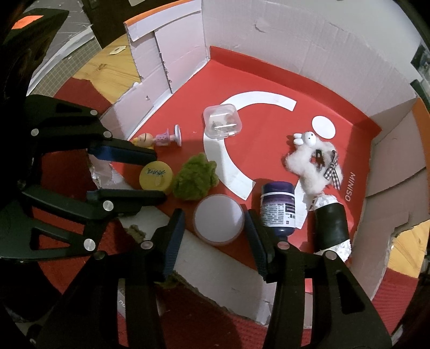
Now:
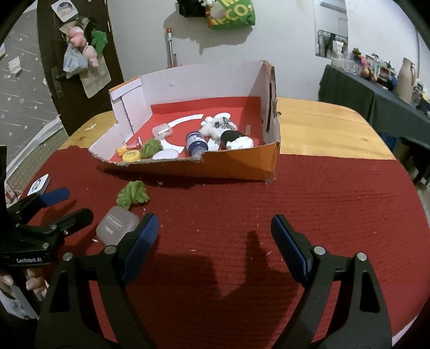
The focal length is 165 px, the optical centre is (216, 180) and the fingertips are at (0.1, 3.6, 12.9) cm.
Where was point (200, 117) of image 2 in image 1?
[290, 107]
